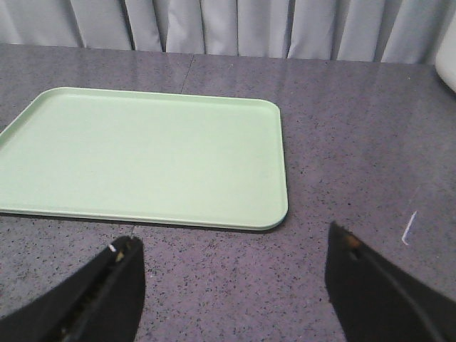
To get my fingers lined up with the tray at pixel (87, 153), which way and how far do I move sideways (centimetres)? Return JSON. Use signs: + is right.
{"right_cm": -18.4}
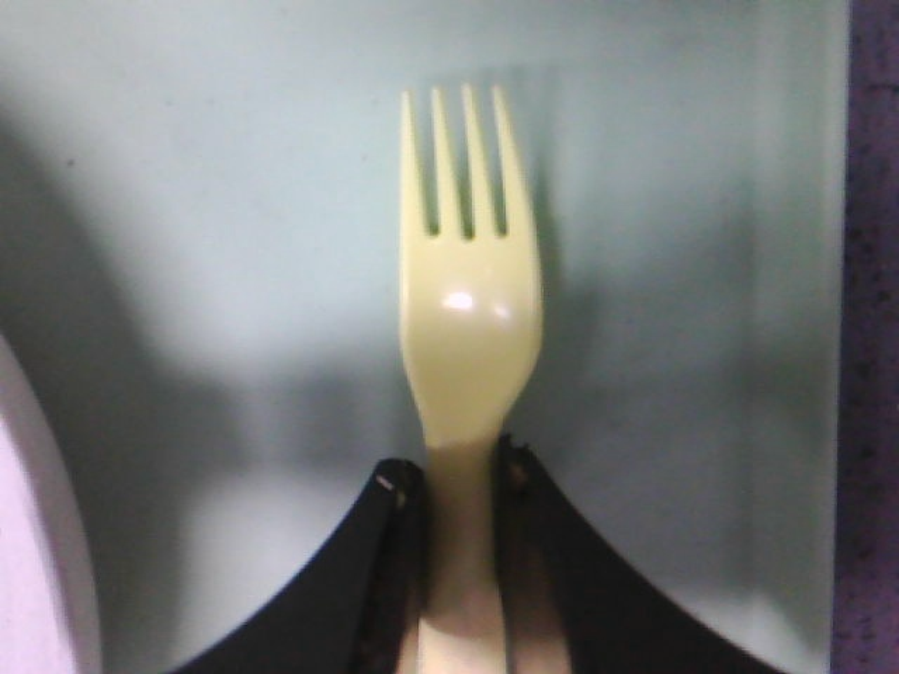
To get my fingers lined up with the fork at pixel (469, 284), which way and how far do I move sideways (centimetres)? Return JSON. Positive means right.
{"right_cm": 0.1}
